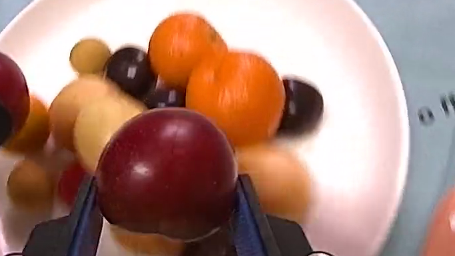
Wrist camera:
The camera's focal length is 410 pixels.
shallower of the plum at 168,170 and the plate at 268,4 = the plum
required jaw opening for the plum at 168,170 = 37 mm
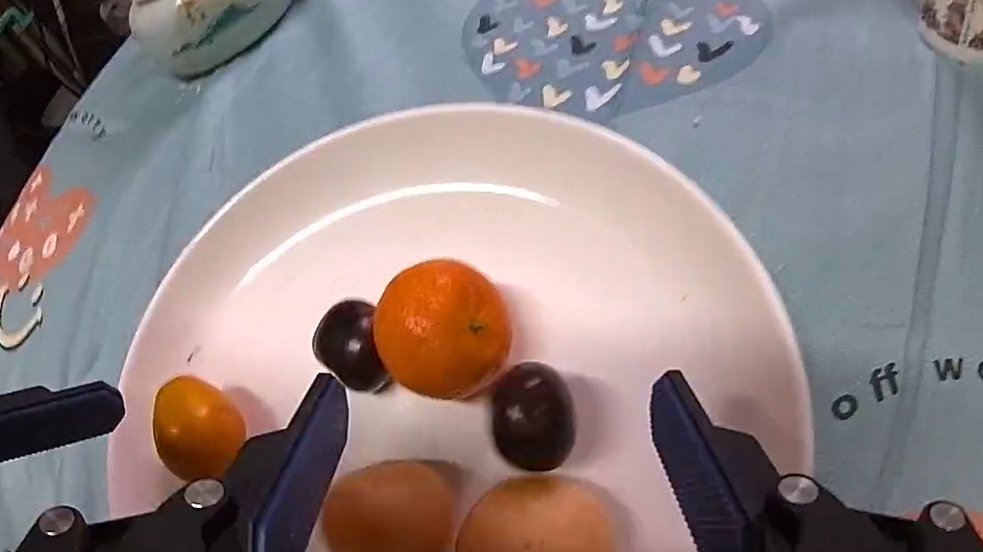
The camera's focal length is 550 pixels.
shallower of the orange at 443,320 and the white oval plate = the orange
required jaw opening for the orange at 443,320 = 43 mm
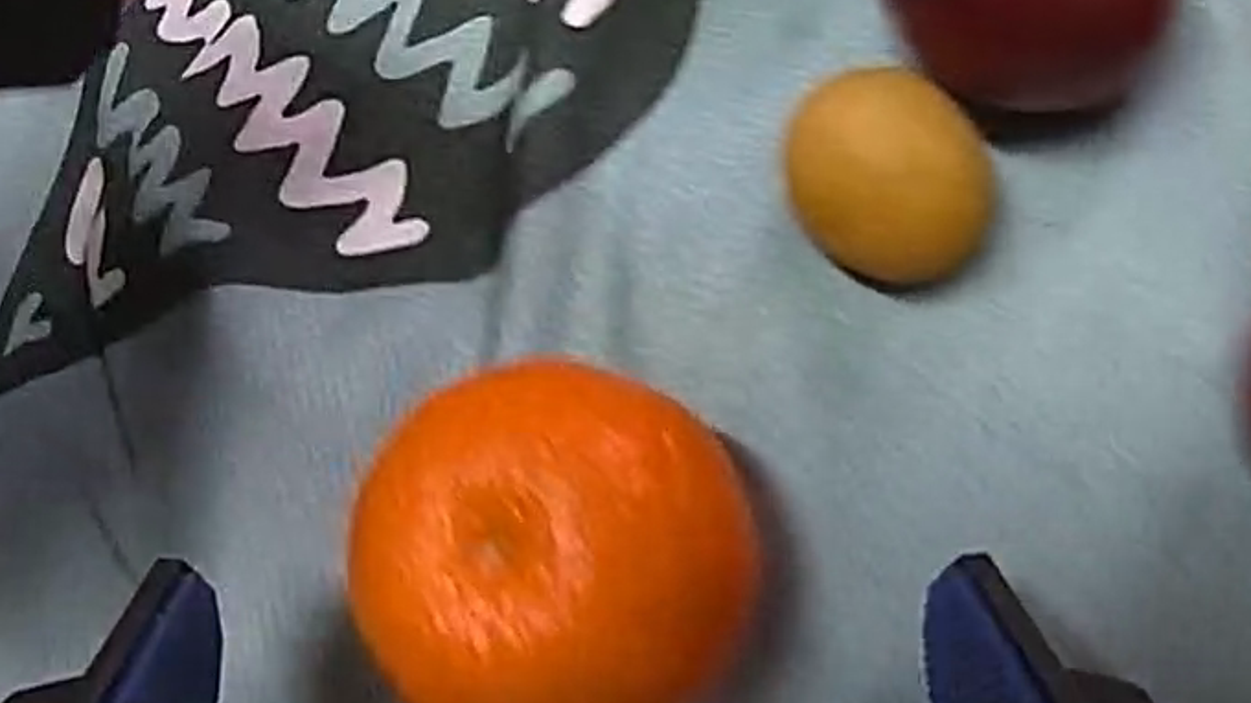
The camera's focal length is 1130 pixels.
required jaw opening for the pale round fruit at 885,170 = 28 mm
